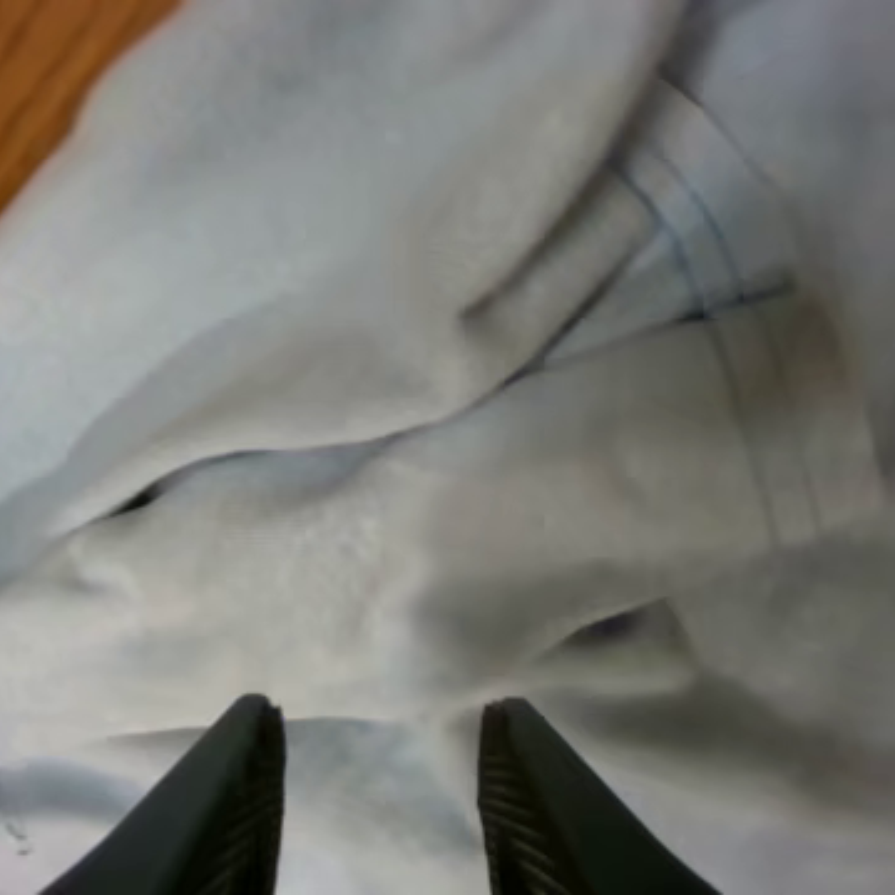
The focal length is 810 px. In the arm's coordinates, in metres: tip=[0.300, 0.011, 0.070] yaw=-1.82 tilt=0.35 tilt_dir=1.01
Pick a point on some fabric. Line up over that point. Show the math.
Fabric: at (354, 426)
Going straight down, the gripper lands at: (494, 522)
Gap right in the picture ≈ -0.029 m
Gap up in the picture ≈ 0.016 m
Picture right, in the arm's axes = (cos(yaw), sin(yaw)) = (cos(-1.82), sin(-1.82)) = (-0.247, -0.969)
Picture up, in the arm's axes = (-sin(yaw), cos(yaw)) = (0.969, -0.247)
Move = gap right × picture right + gap up × picture up = -0.029 × (-0.247, -0.969) + 0.016 × (0.969, -0.247) = (0.023, 0.024) m
Target = tip + move = (0.300, 0.011) + (0.023, 0.024) = (0.323, 0.035) m
Distance to move = √(0.023² + 0.024²) = 0.033 m
Lined up before moving (within 0.02 m)? 0.033 ≥ 0.02, so no
